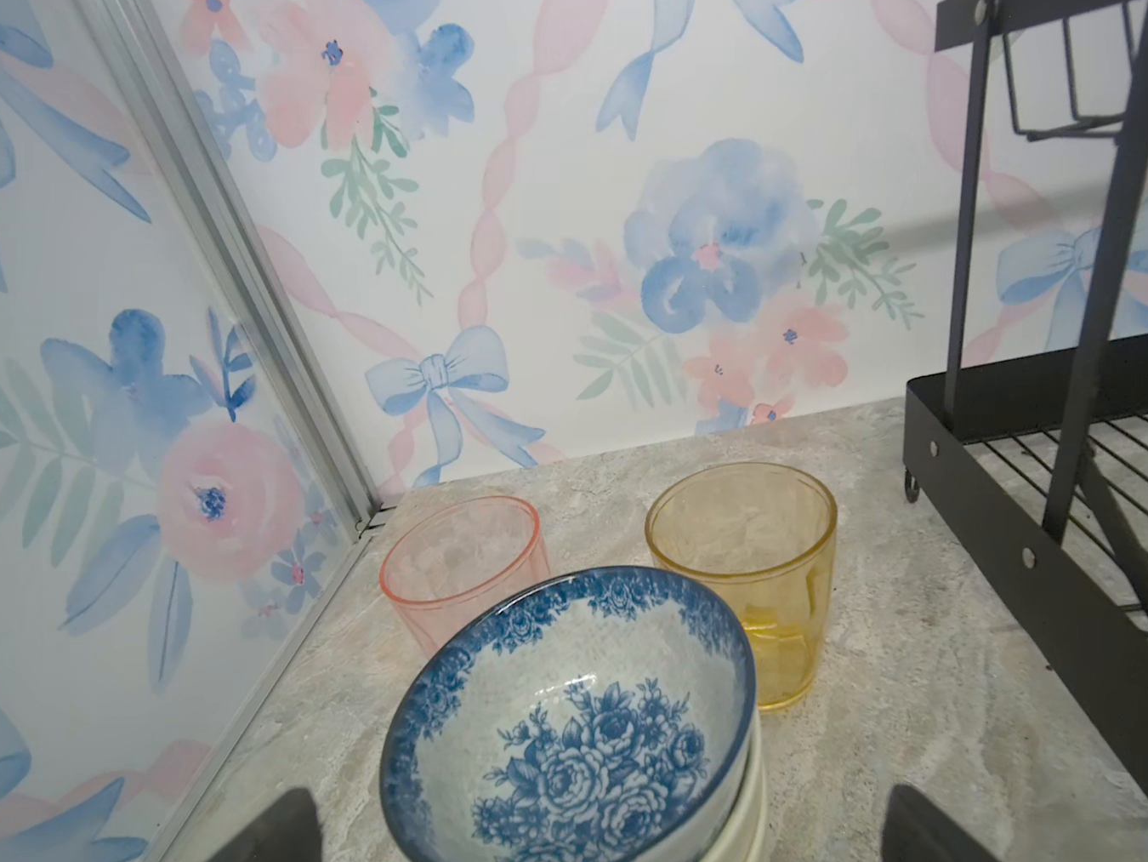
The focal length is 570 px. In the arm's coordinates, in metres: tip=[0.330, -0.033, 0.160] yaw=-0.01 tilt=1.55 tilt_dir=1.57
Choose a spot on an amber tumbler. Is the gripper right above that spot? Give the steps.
Amber tumbler: pixel (753, 574)
Where the gripper would land: below the image
Error right in the image ≈ 0.049 m
Error up in the image ≈ 0.118 m
Image right, in the arm's axes = (cos(yaw), sin(yaw)) = (cos(-0.01), sin(-0.01)) = (1.000, -0.010)
Image up, in the arm's axes = (-sin(yaw), cos(yaw)) = (0.010, 1.000)
Move = error right × image right + error up × image up = 0.049 × (1.000, -0.010) + 0.118 × (0.010, 1.000) = (0.050, 0.118) m
Target = tip + move = (0.330, -0.033) + (0.050, 0.118) = (0.380, 0.085) m
Distance to move = √(0.050² + 0.118²) = 0.128 m
Lined up (within 0.02 m)? 0.128 ≥ 0.02, so no
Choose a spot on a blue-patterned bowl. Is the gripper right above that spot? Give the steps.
Blue-patterned bowl: pixel (565, 733)
Where the gripper would land: below the image
Error right in the image ≈ -0.031 m
Error up in the image ≈ 0.089 m
Image right, in the arm's axes = (cos(yaw), sin(yaw)) = (cos(-0.01), sin(-0.01)) = (1.000, -0.010)
Image up, in the arm's axes = (-sin(yaw), cos(yaw)) = (0.010, 1.000)
Move = error right × image right + error up × image up = -0.031 × (1.000, -0.010) + 0.089 × (0.010, 1.000) = (-0.030, 0.089) m
Target = tip + move = (0.330, -0.033) + (-0.030, 0.089) = (0.300, 0.056) m
Distance to move = √((-0.030)² + 0.089²) = 0.094 m
Lined up (within 0.02 m)? 0.094 ≥ 0.02, so no
